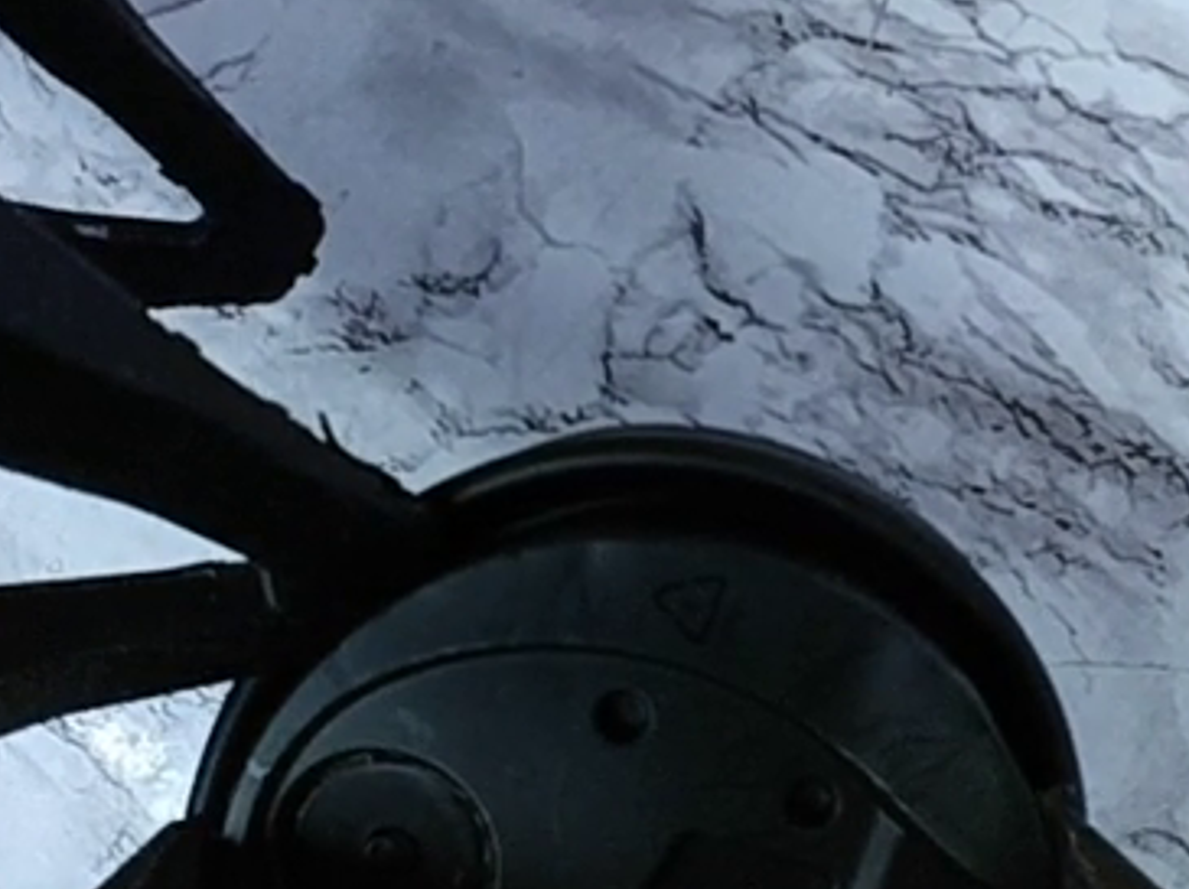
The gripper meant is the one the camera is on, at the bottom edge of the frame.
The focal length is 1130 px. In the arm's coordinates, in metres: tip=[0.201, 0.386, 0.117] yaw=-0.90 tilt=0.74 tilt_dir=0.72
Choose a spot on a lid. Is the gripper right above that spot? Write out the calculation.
Lid: at (633, 815)
Spot straight below the gripper: (618, 886)
Error right in the picture ~ 0.002 m
Error up in the picture ~ 0.009 m
Picture right, in the arm's axes = (cos(yaw), sin(yaw)) = (cos(-0.90), sin(-0.90)) = (0.622, -0.783)
Picture up, in the arm's axes = (-sin(yaw), cos(yaw)) = (0.783, 0.622)
Move = error right * picture right + error up * picture up = 0.002 * (0.622, -0.783) + 0.009 * (0.783, 0.622) = (0.008, 0.004) m
New position = tip + move = (0.201, 0.386) + (0.008, 0.004) = (0.209, 0.390) m
Length of the move = sqrt(0.008**2 + 0.004**2) = 0.009 m
Lined up (within 0.02 m)? 0.009 < 0.02, so yes
